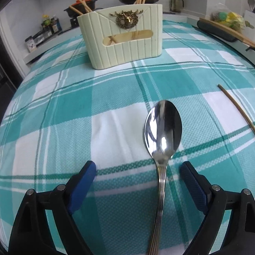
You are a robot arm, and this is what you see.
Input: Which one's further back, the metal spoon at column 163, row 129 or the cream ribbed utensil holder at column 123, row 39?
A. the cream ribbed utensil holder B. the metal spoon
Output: A
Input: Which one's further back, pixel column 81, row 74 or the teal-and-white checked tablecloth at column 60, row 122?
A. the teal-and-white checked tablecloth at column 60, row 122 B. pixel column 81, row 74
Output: B
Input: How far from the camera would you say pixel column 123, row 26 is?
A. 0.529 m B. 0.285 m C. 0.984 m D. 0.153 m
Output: D
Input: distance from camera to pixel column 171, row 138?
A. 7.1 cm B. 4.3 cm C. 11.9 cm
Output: C
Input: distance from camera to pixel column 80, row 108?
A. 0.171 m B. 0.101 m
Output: A
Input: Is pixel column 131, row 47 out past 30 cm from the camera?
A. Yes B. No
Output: B
